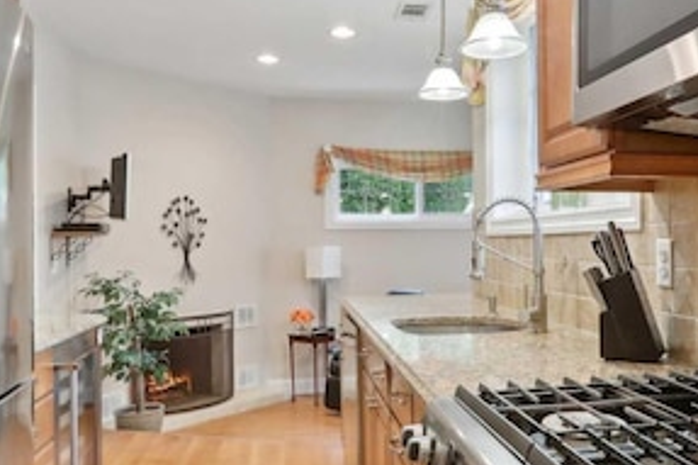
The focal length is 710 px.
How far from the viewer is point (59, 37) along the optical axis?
4.82 meters

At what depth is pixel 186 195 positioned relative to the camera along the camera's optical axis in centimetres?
591

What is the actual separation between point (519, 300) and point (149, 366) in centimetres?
295

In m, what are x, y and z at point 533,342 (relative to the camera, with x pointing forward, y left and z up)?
(2.09, -0.56, -0.33)

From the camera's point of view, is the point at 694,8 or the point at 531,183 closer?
the point at 694,8

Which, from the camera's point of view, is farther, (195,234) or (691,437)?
(195,234)

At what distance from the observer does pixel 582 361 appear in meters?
1.70

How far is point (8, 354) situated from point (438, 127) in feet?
17.9

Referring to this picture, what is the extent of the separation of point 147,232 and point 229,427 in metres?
1.60

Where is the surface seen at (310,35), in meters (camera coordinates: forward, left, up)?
(4.68, 0.23, 1.27)

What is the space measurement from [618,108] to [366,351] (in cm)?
170

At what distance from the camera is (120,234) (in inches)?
216

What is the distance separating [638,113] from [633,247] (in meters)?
0.81

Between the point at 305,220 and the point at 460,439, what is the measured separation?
562 cm

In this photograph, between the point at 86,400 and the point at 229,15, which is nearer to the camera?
the point at 86,400

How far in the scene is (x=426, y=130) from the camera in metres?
6.77

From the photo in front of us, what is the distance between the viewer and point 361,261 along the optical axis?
6.67 m

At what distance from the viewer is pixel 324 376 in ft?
21.2

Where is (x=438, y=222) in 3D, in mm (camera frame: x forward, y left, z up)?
(6747, -888, 92)

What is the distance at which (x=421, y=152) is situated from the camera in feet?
22.1

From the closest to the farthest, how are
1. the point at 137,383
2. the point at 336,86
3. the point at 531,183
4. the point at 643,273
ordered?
the point at 643,273 < the point at 531,183 < the point at 137,383 < the point at 336,86

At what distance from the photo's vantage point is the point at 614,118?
123 centimetres

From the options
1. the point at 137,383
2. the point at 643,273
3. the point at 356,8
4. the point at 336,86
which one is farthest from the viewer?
the point at 336,86
